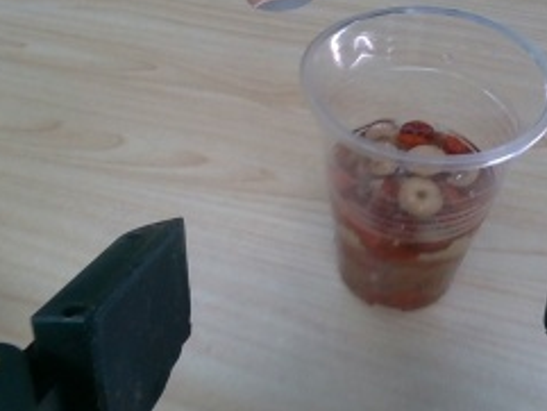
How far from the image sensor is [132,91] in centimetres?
30.3

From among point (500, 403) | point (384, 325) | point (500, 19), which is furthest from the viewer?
point (500, 19)

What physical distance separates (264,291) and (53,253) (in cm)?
10.0

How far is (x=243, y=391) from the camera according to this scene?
0.592 feet

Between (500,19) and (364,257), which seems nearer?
(364,257)

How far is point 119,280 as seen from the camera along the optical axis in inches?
3.05

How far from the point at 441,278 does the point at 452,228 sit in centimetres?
3.4

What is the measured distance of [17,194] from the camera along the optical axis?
0.259m

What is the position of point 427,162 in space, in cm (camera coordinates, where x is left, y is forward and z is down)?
(-4.0, 12.6, -1.1)

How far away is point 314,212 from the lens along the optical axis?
9.03 inches

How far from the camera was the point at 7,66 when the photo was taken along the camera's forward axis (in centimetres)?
33.3

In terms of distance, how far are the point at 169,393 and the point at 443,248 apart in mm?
113

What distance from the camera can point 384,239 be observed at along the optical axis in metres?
0.156

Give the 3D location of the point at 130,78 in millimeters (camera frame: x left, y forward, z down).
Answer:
(85, 312, -77)

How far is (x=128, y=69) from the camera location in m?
0.318

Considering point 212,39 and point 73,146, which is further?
point 212,39

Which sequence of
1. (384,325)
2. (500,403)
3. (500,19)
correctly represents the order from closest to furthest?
(500,403) < (384,325) < (500,19)

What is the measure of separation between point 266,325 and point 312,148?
101mm

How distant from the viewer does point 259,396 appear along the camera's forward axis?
0.179 metres

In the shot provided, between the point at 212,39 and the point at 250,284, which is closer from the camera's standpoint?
the point at 250,284

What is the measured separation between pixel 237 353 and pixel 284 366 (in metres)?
0.020

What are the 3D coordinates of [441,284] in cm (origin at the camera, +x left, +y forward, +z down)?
(-6.4, 18.1, 3.0)

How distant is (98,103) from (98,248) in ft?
0.350
